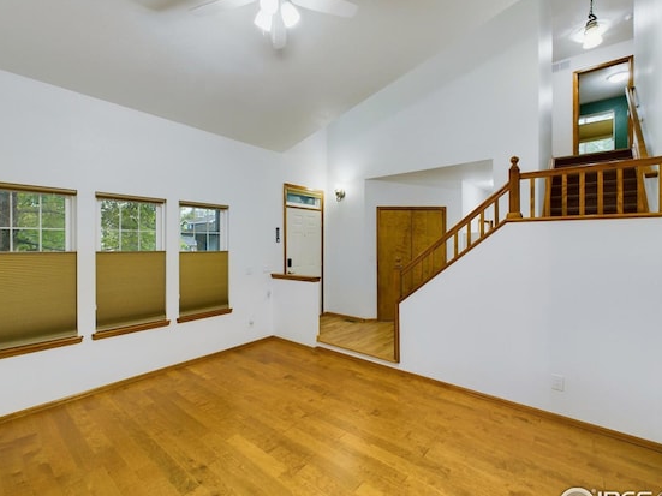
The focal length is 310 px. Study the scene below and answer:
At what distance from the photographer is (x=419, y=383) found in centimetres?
338

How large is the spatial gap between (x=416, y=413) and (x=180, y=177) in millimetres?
3566

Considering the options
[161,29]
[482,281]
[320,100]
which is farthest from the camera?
[320,100]

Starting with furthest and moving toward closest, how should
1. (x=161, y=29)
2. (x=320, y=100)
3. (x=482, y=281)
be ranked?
(x=320, y=100)
(x=482, y=281)
(x=161, y=29)

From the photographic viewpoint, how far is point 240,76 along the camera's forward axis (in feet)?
10.1

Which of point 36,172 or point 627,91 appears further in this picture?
point 627,91

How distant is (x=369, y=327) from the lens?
5.09m

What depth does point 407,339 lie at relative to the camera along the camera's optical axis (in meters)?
3.54

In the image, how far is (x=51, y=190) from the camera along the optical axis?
2.72 m

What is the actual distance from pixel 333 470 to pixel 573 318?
2.26 meters

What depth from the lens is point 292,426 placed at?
2543mm

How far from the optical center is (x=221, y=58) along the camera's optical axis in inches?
111

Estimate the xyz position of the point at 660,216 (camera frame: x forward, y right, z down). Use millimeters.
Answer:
(2335, 2378, -227)

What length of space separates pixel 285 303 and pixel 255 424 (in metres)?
2.23

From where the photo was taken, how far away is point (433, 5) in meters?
2.52

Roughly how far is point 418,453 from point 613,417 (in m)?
1.62

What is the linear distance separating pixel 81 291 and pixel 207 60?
2.51m

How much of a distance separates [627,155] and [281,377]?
19.9 ft

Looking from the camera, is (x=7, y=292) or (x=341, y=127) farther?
(x=341, y=127)

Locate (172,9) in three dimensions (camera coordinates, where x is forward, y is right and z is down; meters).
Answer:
(2.26, -1.19, -1.79)

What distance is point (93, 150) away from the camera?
117 inches

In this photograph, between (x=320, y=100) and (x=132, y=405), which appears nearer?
(x=132, y=405)

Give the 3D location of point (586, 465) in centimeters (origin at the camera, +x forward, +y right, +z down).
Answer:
(218, 173, 148)
